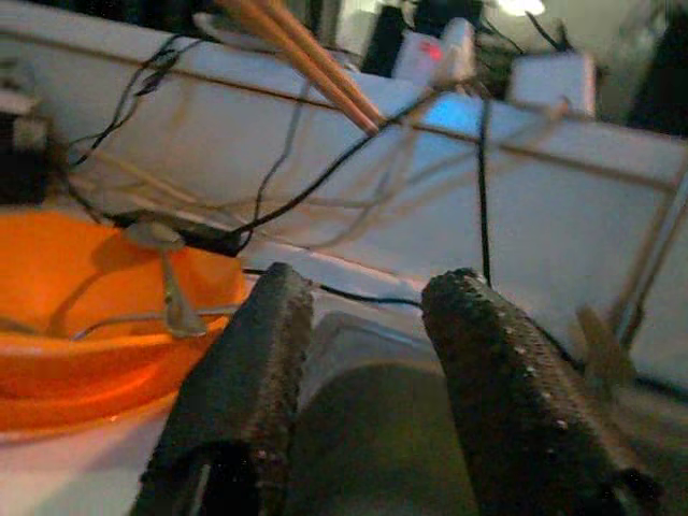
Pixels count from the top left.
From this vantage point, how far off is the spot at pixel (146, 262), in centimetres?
32.3 centimetres
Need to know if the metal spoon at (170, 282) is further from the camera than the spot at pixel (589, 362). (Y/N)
N
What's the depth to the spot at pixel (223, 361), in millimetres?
67 millimetres
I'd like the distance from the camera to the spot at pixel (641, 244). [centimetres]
40.6 centimetres
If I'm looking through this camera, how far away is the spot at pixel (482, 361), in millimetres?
74 millimetres
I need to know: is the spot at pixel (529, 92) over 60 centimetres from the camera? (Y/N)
N
